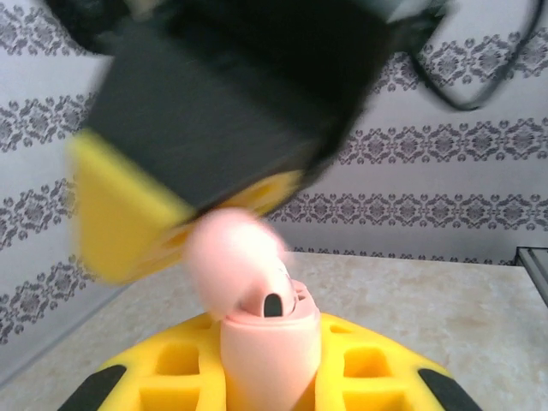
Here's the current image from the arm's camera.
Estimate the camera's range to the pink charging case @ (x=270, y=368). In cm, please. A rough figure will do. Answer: 6 centimeters
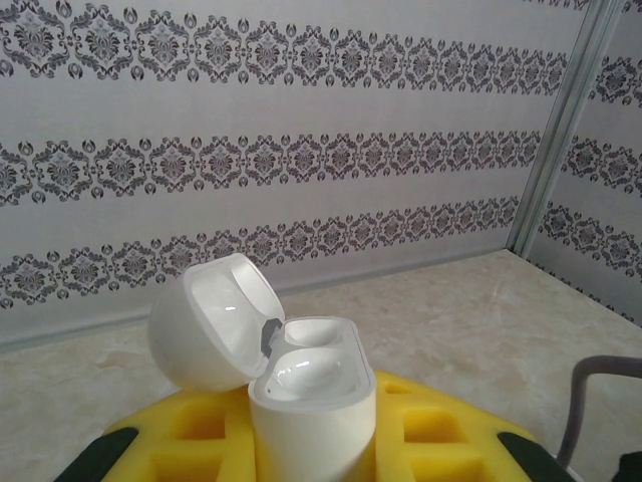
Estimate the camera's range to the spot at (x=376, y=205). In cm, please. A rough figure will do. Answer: 66 centimeters
